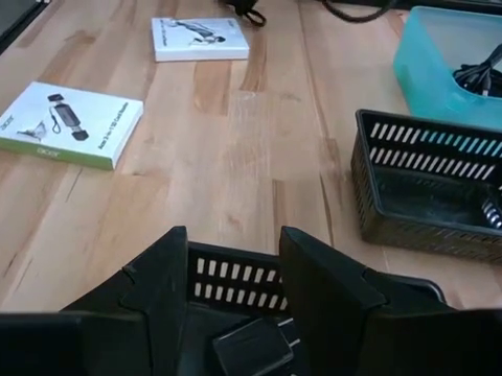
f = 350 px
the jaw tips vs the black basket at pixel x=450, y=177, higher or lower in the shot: lower
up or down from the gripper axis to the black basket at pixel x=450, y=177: down
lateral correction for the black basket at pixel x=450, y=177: 21 centimeters to the right
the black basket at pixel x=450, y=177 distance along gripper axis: 19 centimeters
